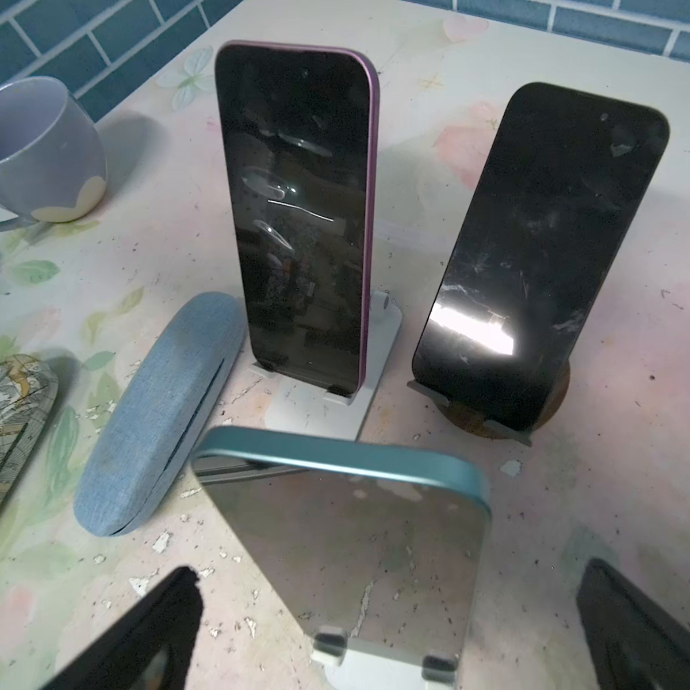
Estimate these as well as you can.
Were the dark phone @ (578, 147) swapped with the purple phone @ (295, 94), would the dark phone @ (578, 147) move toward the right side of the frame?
No.
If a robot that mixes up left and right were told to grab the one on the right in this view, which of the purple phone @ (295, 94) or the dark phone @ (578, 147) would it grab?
The purple phone.
